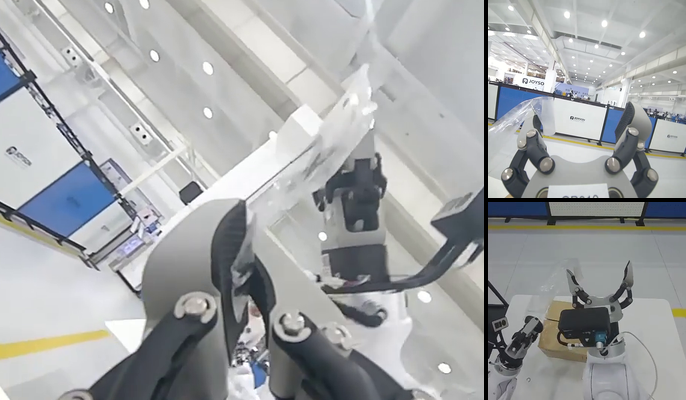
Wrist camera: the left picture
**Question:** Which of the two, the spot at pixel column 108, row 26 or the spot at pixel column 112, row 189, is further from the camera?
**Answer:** The more distant is the spot at pixel column 108, row 26.

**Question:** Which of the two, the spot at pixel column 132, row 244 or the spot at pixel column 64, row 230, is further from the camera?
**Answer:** The more distant is the spot at pixel column 132, row 244.

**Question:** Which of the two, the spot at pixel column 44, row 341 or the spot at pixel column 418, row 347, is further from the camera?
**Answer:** The more distant is the spot at pixel column 418, row 347.

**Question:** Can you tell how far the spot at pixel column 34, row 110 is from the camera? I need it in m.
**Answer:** It's 3.1 m away.

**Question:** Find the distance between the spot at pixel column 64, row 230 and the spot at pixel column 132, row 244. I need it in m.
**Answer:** approx 1.7 m

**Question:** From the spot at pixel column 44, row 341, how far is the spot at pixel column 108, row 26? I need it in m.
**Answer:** Around 6.2 m, point to point.

